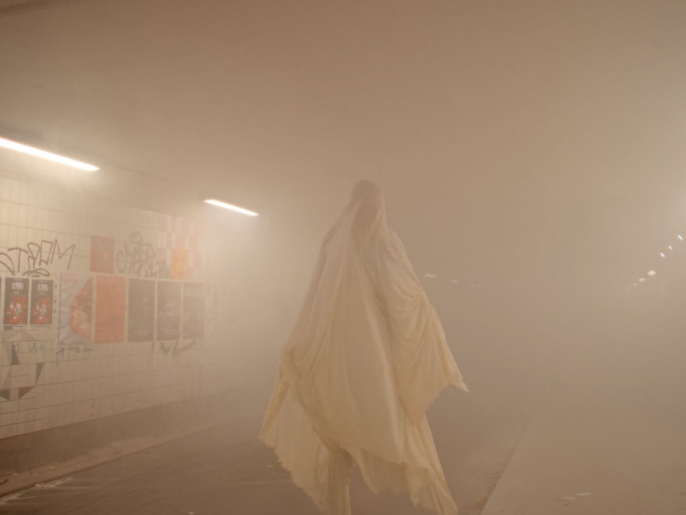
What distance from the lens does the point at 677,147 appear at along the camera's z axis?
7.38 meters

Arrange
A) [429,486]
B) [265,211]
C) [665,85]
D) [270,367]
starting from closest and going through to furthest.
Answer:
[429,486] < [665,85] < [265,211] < [270,367]

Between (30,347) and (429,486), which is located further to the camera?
(30,347)

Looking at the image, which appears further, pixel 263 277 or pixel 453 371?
pixel 263 277

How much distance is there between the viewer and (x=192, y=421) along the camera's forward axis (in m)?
9.94

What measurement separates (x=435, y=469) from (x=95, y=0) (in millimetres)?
3738

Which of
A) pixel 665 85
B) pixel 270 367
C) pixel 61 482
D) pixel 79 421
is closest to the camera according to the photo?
pixel 665 85

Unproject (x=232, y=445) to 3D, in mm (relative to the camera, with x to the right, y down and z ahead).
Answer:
(-1566, 2661, 8080)

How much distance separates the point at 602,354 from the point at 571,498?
79.8 feet

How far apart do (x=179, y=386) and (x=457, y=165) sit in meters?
5.82

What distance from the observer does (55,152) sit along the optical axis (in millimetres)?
6398

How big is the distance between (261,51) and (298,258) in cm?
931

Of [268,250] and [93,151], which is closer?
[93,151]

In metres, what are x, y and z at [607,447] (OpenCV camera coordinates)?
(3.37, 2.42, 7.38)

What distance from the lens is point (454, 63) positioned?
194 inches

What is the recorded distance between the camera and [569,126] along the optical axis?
6.48 metres

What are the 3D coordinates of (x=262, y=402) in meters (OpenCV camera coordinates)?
(-1.69, 3.05, 12.05)

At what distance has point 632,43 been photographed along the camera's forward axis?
4.60 meters

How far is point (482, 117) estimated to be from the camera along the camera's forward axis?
6.18 metres

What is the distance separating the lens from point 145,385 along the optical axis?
8.89 metres

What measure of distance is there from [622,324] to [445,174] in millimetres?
36825

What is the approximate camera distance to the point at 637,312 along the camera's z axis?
43129 mm

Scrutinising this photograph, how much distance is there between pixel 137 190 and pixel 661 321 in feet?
108
